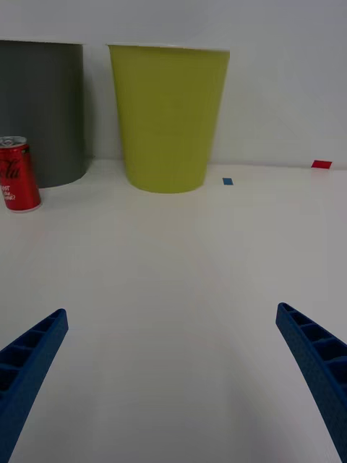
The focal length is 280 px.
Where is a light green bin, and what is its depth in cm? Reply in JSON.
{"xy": [168, 116], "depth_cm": 44.6}
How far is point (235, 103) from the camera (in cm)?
60.8
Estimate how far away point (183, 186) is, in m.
0.528
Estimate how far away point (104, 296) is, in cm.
30.5
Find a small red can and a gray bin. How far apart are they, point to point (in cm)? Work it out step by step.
Small red can: pixel (17, 174), depth ≈ 41.1 cm
Gray bin: pixel (43, 112), depth ≈ 45.0 cm
Gap in the image plane ≈ 10.9 cm
Depth gap = 45.0 − 41.1 = 3.9 cm
Distance = √(gap in the image plane² + depth gap²) = √(10.9² + 3.9²) = 11.6 cm
